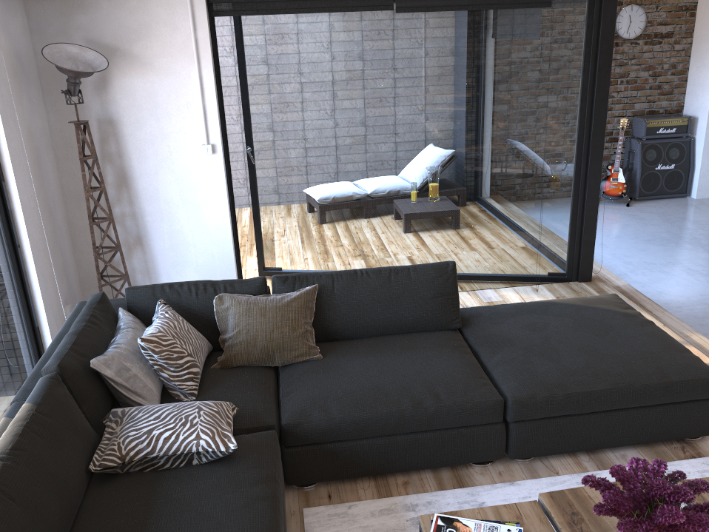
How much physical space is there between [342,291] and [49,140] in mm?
2042

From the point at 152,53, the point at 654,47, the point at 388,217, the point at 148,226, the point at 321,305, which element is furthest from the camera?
the point at 654,47

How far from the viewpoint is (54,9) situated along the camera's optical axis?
3.73 m

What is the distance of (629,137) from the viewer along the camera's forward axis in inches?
305

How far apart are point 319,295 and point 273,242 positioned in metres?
2.02

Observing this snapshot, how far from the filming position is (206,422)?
2438 millimetres

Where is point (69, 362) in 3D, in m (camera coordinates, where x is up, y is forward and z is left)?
(-0.37, 2.54, 1.10)

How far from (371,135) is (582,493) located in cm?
319

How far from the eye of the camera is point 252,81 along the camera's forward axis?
4.80 m

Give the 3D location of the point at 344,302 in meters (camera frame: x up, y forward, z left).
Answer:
(-0.19, 3.29, 0.05)

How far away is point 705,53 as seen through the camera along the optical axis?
24.0 feet

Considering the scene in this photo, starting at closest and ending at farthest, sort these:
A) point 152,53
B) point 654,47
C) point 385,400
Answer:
point 385,400 < point 152,53 < point 654,47

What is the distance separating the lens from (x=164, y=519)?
6.95 ft

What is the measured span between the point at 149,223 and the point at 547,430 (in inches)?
107

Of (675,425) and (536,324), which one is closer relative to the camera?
(675,425)

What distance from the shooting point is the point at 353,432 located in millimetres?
2720

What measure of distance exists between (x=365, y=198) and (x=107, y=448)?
9.88 ft

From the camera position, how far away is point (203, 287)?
3.23 meters

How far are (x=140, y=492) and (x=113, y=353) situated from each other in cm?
65

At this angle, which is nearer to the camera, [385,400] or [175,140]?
[385,400]

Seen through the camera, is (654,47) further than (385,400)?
Yes

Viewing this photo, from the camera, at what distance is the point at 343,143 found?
485 centimetres

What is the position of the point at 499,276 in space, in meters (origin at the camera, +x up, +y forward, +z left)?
(-0.08, 4.99, -1.11)
